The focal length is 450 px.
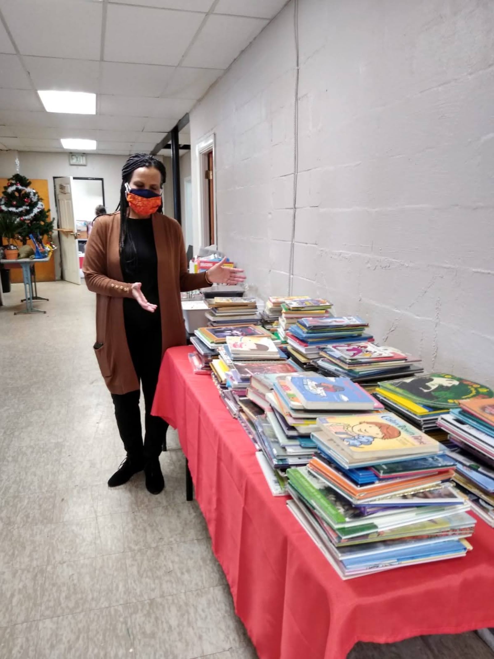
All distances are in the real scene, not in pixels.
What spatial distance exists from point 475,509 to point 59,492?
1958 millimetres

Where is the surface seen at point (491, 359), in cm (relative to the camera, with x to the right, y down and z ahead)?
(76, 9, 140)

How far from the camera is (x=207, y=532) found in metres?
1.97

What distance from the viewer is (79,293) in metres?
8.55

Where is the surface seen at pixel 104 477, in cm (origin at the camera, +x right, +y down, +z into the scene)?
(-76, 78, 240)

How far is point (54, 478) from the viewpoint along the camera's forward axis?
238cm

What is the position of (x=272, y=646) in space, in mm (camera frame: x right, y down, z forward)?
(56, 711, 1013)

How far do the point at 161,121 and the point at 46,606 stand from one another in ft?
20.2

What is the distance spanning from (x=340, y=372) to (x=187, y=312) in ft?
3.94

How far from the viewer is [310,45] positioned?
8.00 feet

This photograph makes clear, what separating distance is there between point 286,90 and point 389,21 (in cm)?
107

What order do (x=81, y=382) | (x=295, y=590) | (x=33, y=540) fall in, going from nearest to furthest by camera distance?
(x=295, y=590) < (x=33, y=540) < (x=81, y=382)

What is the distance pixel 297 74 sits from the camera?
261 cm

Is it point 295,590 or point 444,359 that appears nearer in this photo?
point 295,590

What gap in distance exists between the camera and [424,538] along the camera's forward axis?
2.76 feet

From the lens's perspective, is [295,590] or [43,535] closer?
[295,590]

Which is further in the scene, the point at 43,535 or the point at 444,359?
the point at 43,535

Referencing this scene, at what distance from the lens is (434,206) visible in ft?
5.21

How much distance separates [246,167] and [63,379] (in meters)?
2.36

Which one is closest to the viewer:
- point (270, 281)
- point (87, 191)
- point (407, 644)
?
point (407, 644)

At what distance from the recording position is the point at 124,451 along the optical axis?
105 inches

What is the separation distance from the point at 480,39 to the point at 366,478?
1367 mm

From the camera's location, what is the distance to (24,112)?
5809mm
